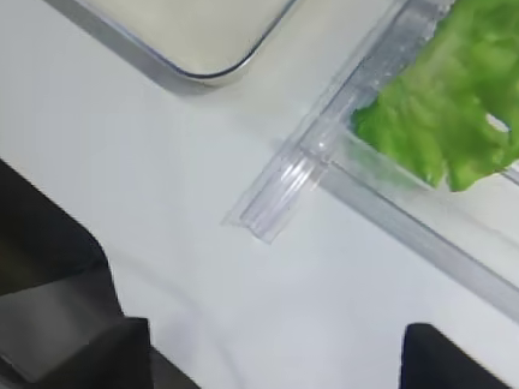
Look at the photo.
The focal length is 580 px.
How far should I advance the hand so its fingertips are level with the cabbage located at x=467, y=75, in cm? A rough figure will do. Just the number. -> 14
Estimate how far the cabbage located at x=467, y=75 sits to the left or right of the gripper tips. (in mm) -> 76 to the right
